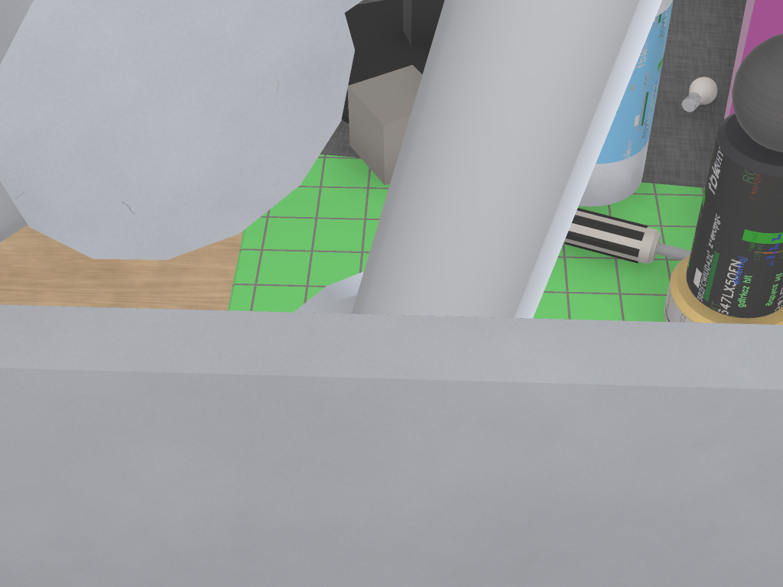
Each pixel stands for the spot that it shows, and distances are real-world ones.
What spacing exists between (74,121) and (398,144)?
1.984 ft

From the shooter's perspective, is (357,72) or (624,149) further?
(357,72)

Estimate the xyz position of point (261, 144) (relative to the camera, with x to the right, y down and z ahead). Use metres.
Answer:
(-0.037, -0.042, 0.345)

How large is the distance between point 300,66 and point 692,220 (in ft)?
1.999

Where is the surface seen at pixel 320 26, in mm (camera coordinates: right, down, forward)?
(-19, -72, 330)

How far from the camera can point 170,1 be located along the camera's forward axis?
30.1 cm

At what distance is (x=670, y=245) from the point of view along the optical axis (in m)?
0.848

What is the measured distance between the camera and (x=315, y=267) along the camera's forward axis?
86.0 cm

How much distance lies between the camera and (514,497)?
30.1 cm

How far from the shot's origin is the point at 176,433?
29.0 cm

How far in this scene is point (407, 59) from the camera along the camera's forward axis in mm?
1026

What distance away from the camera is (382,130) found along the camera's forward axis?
0.888 meters

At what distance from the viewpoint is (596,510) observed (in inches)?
11.94

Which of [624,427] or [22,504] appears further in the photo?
[22,504]

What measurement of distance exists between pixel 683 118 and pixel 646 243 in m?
0.183

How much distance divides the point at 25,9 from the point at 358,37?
783 millimetres

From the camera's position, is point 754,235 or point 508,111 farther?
point 754,235
